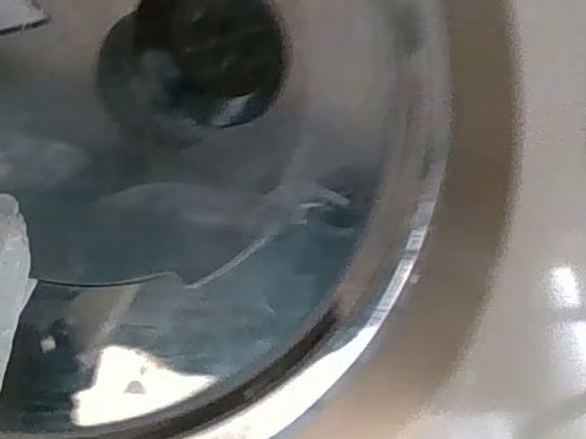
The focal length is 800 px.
How much distance separates the camera from the knob @ (x=212, y=47), in m? Tell me briefly.
The depth of the knob @ (x=212, y=47) is 0.228 metres.

How much distance separates the camera from the surface at (x=371, y=269), in m? Tell me briefly.
The depth of the surface at (x=371, y=269) is 0.258 metres.

How much distance separates the camera from the surface at (x=235, y=197), in m? Tell me briefly.
The depth of the surface at (x=235, y=197) is 0.238 metres.

How much distance separates the camera from the surface at (x=427, y=23), in m? Tell me briefly.
The depth of the surface at (x=427, y=23) is 0.283 metres.

How much distance separates the camera from the surface at (x=220, y=343), in m? Tell me briefly.
The depth of the surface at (x=220, y=343) is 0.226 metres.

How much distance separates the camera from the surface at (x=390, y=114), in m? Tell me briefly.
The depth of the surface at (x=390, y=114) is 0.270 metres.

